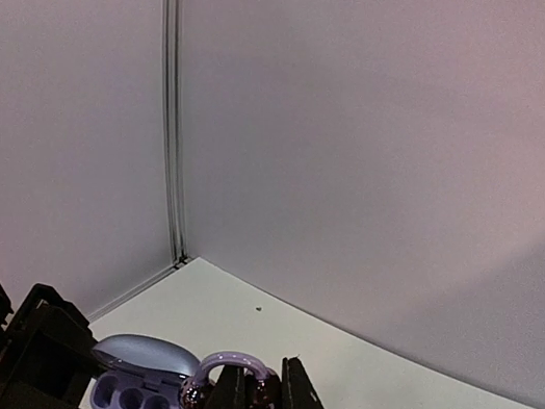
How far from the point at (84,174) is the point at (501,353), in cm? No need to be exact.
Just about 86 cm.
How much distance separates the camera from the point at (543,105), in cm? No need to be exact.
37 cm from the camera.
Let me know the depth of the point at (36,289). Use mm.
That's 187 mm.
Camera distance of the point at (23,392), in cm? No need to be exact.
13 cm.
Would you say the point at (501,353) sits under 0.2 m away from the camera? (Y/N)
N
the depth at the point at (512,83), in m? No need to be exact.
I'd estimate 0.39 m.
